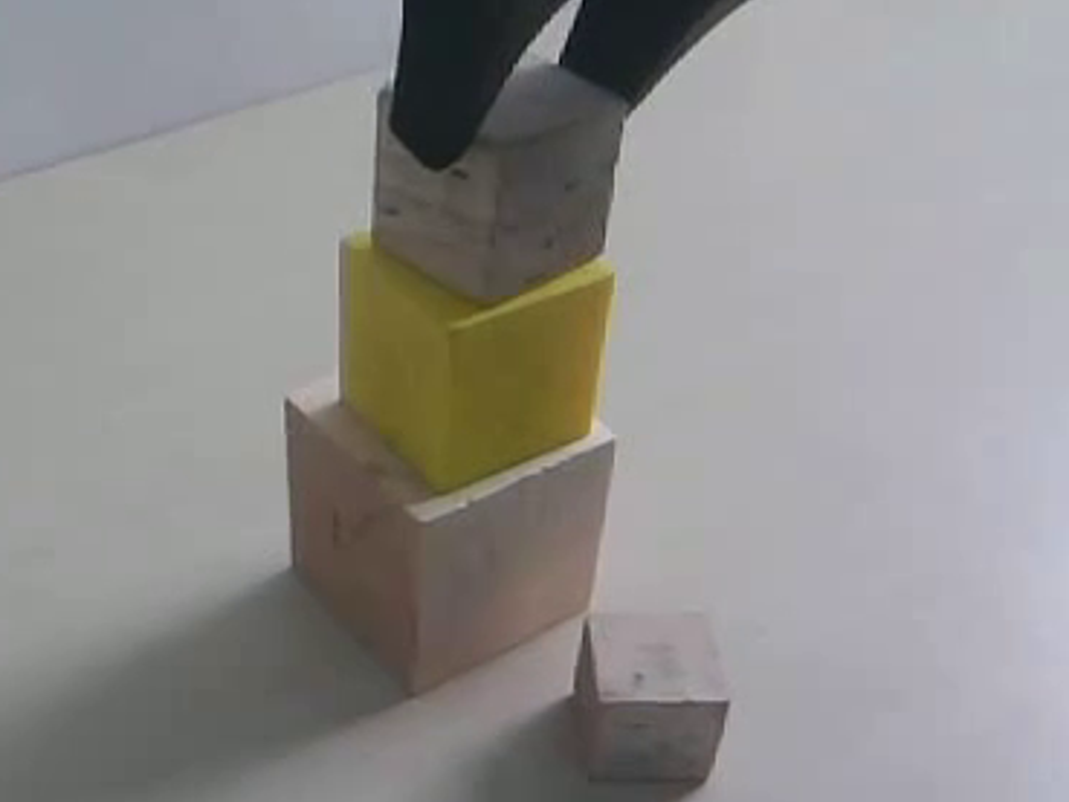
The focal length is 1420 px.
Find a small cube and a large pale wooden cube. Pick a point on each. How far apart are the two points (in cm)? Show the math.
Small cube: pixel (647, 687), depth ≈ 44.0 cm
Large pale wooden cube: pixel (447, 580), depth ≈ 45.7 cm
Difference across the image ≈ 6.9 cm
Depth difference = 45.7 − 44.0 = 1.7 cm
Total distance = √(difference across the image² + depth difference²) = √(6.9² + 1.7²) = 7.1 cm
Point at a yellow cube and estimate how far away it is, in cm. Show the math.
Location: (473, 389)
Opposite edges: (342, 356), (596, 384)
Size in pixels = √((596 − 342)² + (384 − 356)²) = 256 px
Real size ≈ 8.0 cm
Distance from the camera = focal length × real size / size in pixels = 1420 × 8.0 / 256 = 44.4 cm
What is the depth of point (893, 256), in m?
0.70
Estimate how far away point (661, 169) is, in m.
0.76
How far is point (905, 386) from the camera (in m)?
0.62
